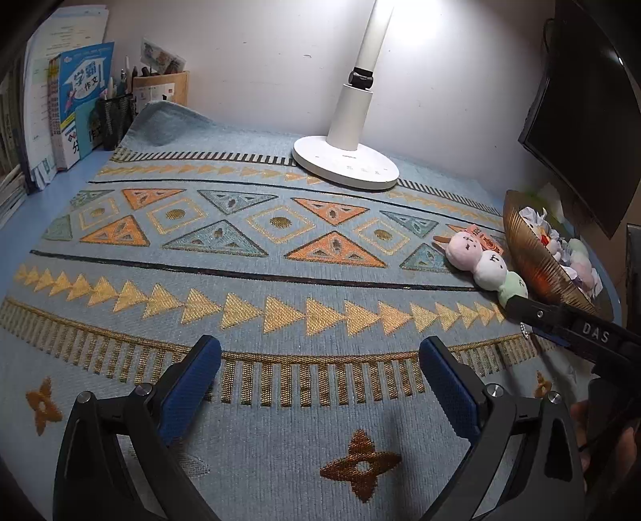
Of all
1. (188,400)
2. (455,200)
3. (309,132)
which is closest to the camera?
(188,400)

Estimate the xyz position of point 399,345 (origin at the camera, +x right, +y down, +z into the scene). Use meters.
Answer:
(0.054, 0.051, 0.151)

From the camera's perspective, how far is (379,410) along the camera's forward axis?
0.12m

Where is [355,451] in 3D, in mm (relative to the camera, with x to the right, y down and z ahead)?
(19, 94, 100)

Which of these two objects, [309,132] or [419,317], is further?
[309,132]

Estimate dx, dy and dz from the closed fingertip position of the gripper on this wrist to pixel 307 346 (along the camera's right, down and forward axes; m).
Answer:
(-0.006, 0.011, 0.008)

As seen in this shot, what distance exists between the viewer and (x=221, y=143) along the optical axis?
1.021 feet

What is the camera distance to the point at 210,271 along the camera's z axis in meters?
0.16

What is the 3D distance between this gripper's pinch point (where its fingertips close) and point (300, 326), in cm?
1.9

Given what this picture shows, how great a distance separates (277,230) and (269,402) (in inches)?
5.36

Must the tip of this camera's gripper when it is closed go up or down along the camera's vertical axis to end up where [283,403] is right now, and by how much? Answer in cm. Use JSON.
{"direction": "down", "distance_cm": 3.5}

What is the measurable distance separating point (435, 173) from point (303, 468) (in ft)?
1.61

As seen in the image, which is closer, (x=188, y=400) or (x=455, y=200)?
(x=188, y=400)

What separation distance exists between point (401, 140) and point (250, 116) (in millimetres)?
269

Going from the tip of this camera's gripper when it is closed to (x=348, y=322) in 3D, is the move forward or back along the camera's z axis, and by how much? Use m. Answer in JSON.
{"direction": "forward", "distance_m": 0.025}

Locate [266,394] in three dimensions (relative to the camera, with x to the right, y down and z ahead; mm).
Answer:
(-27, 65, 114)

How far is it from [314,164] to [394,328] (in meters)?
0.21

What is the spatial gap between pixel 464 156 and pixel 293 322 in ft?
1.61

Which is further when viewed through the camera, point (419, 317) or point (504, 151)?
point (504, 151)

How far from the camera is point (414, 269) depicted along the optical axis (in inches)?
8.13

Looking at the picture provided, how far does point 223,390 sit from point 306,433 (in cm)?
4.8

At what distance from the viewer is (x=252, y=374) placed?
11.9 cm

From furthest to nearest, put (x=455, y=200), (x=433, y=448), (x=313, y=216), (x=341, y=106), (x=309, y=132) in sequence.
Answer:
(x=309, y=132), (x=455, y=200), (x=341, y=106), (x=313, y=216), (x=433, y=448)

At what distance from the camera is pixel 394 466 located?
0.10 metres

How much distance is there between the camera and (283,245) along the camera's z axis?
0.629 ft

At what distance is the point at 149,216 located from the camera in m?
0.18

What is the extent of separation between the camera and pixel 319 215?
23.0 centimetres
